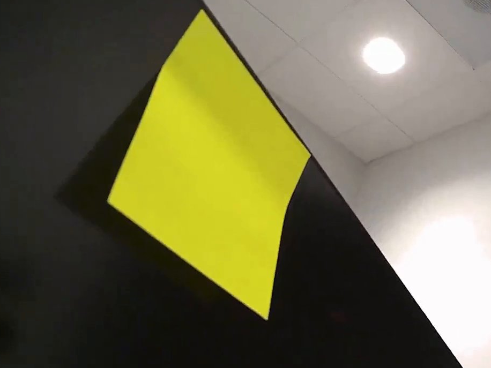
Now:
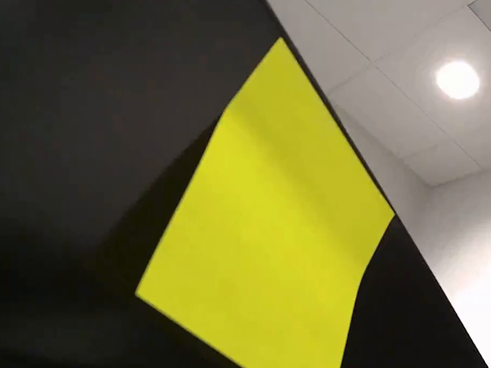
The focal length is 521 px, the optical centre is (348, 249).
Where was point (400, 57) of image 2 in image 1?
[325, 36]
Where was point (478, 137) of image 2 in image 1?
[408, 111]
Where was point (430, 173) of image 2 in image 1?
[364, 149]
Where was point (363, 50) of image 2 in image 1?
[288, 30]
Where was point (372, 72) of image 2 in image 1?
[298, 52]
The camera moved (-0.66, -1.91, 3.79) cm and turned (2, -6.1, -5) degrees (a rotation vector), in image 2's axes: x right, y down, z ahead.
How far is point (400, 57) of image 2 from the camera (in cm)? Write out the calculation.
Match in image 1: (325, 36)
Lens distortion: small
With the camera's turn undone = (325, 36) rotated by (-2, 6.1, 5) degrees = (398, 58)
Parallax in x = 398 − 400 = -2 px, too small to triangulate
Depth ≈ 247.5 cm
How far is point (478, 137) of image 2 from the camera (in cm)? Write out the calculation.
Match in image 1: (408, 111)
Lens distortion: small
With the camera's turn undone = (408, 111) rotated by (-2, 6.1, 5) degrees = (476, 136)
Parallax in x = 476 − 478 = -2 px, too small to triangulate
Depth ≈ 274.7 cm
